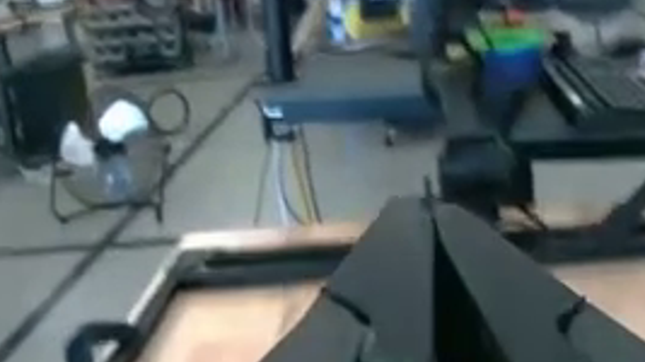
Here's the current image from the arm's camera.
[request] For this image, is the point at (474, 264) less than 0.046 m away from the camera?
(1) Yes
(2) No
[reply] (2)
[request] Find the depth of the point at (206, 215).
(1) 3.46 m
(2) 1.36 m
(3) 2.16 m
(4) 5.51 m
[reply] (1)
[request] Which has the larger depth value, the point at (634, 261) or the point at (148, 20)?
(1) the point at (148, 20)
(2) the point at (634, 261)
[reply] (1)
